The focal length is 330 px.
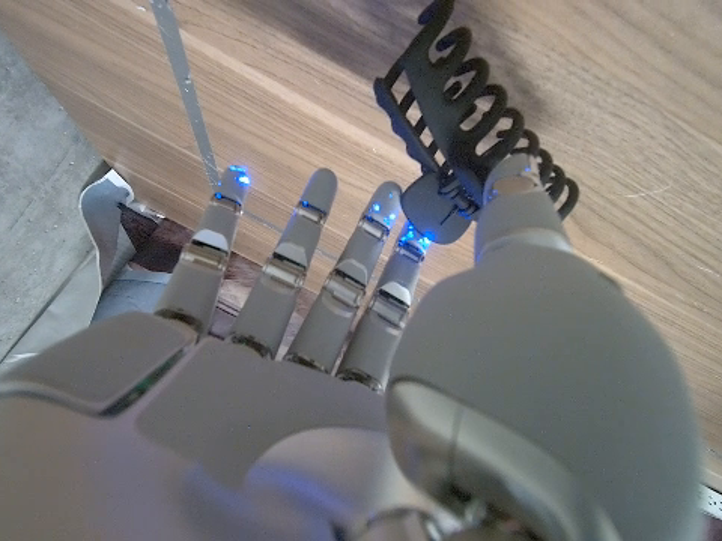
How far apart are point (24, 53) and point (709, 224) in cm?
60.5

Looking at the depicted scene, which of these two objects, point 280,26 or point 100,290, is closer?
point 280,26

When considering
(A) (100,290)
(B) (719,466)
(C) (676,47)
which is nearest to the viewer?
(C) (676,47)

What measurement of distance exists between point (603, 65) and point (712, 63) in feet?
0.114

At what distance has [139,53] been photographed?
0.265 meters

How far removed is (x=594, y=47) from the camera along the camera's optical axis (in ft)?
0.512

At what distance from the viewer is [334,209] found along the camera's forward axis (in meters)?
0.365

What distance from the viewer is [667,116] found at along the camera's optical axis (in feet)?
0.559

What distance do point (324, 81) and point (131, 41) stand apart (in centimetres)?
17.2

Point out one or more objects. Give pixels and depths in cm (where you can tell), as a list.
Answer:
- black hair clip (465, 113)
- wooden table (685, 257): 24.2 cm

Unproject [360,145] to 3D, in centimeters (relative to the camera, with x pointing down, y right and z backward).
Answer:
(-8.9, -0.2, -26.2)

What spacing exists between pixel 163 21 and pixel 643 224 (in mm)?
343

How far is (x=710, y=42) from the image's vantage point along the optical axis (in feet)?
0.468

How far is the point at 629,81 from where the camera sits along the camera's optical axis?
163 mm

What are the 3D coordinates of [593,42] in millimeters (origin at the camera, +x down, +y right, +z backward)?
(-89, 97, -155)

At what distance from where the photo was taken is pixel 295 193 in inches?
14.51

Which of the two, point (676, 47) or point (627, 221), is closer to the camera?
point (676, 47)

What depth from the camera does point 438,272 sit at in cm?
40.0
